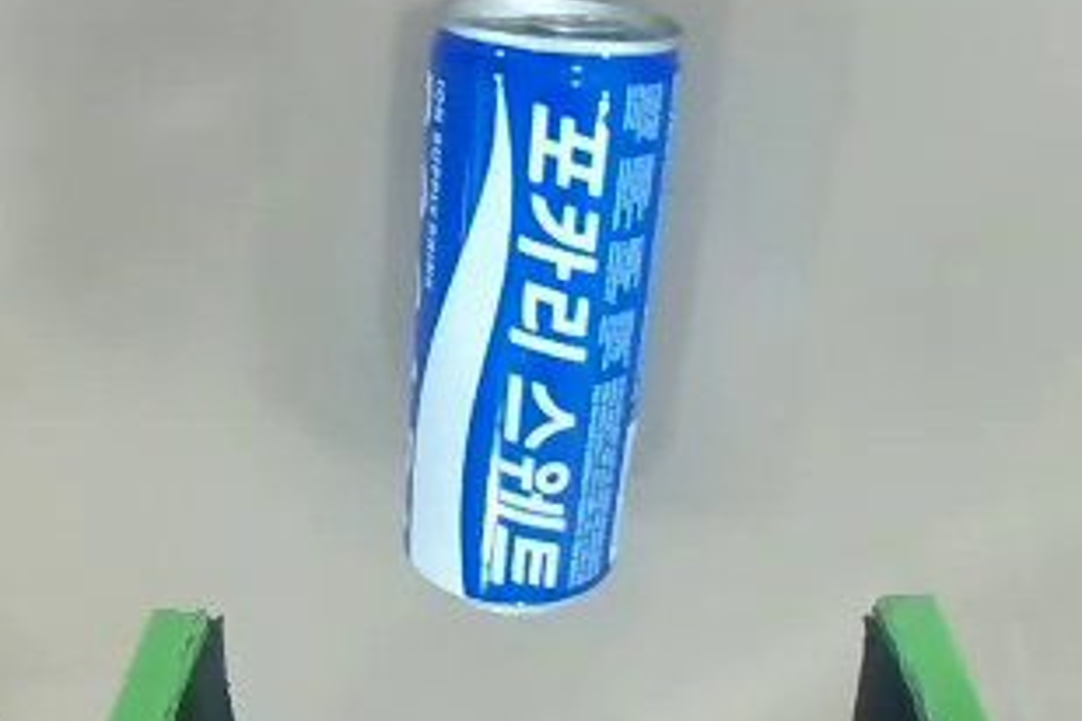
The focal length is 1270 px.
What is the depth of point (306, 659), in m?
0.365
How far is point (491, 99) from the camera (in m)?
0.242
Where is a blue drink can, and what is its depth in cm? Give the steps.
Location: (551, 110)
Edge pixels: (417, 292), (647, 315)
Size in the image = sqrt((647 - 417)**2 + (315 - 292)**2) = 231 px
Actual size ~ 4.8 cm
Distance = focal length * actual size / size in the image = 1270 * 4.8 / 231 = 26.4 cm
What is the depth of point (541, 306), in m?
0.253
